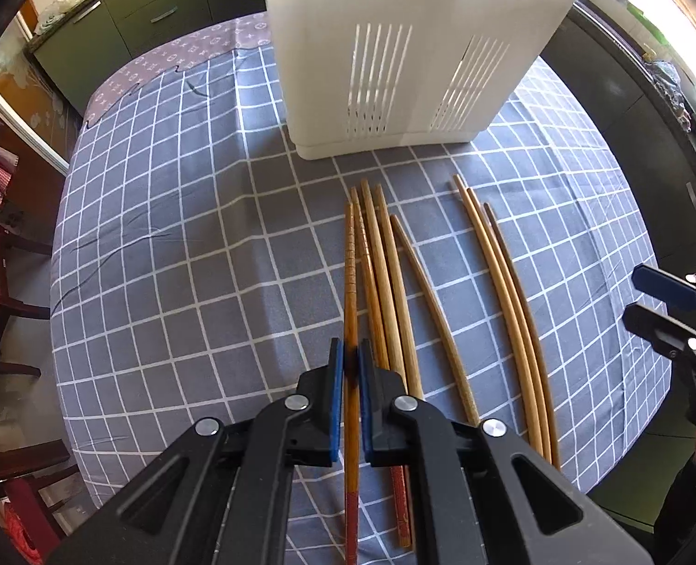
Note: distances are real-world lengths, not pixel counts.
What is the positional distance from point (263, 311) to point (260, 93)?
168mm

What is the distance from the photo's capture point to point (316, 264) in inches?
6.05

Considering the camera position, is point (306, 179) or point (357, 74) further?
point (306, 179)

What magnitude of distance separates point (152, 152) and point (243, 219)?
0.362 ft

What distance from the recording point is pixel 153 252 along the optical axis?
5.88 inches

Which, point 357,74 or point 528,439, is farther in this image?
point 528,439

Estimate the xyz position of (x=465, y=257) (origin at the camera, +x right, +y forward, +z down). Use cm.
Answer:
(7.0, 16.0, -1.5)

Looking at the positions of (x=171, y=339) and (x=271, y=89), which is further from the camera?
(x=271, y=89)

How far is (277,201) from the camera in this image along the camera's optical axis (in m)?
0.160

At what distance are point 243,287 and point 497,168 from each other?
19.0 cm

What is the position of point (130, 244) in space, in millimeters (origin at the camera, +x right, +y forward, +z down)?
(-146, 149, -25)

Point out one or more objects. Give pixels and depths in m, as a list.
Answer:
- red-tipped chopstick (350, 272): 0.152 m
- checked tablecloth (167, 263): 0.149 m

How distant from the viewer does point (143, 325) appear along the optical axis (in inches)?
5.50

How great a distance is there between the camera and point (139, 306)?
142mm

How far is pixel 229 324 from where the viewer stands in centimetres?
14.4

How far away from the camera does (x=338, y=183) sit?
0.540 ft

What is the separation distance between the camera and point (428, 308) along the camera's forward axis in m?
0.152

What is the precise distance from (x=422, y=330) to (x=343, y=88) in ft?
0.425
